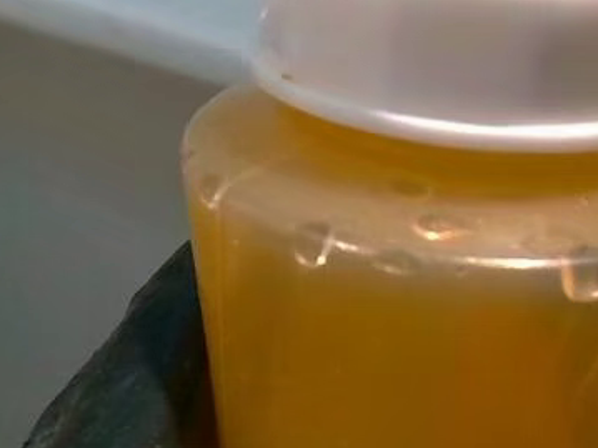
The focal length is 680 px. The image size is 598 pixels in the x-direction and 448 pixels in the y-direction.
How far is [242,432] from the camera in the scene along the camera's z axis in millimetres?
65

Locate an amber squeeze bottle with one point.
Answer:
(457, 340)

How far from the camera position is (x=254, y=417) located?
63 mm

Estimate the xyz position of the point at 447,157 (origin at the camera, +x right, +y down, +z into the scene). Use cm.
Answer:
(1.3, -0.6, 5.6)

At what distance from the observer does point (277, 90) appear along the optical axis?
0.205ft

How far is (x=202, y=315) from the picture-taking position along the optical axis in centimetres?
6.6

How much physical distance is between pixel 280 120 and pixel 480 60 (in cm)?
1.9

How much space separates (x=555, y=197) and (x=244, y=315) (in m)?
0.029

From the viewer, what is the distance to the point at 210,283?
62mm

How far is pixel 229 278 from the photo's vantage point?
0.195ft

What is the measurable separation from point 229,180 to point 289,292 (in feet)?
0.036

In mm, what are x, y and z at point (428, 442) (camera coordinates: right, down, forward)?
(11, 19, 56)

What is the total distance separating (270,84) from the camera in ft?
0.206

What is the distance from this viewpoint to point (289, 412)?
0.198 feet
